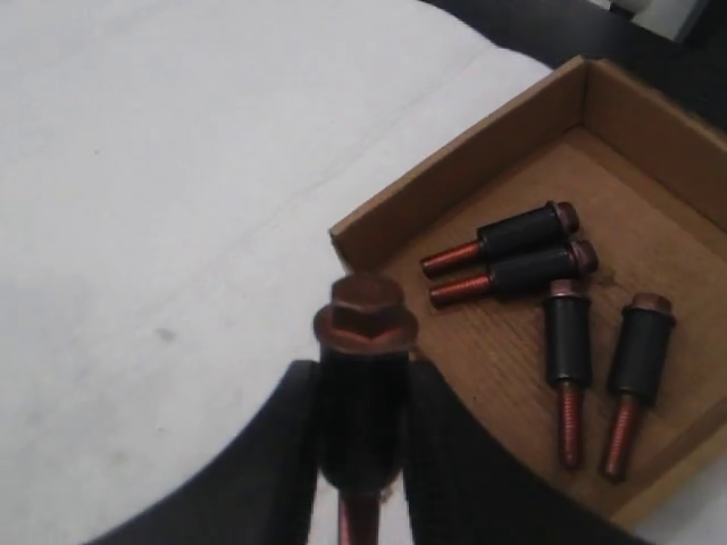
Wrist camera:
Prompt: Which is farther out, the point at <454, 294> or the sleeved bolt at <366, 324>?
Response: The farther one is the point at <454, 294>.

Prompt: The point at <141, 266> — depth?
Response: 31.2cm from the camera.

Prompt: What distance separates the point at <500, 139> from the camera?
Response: Depth: 27.8cm.

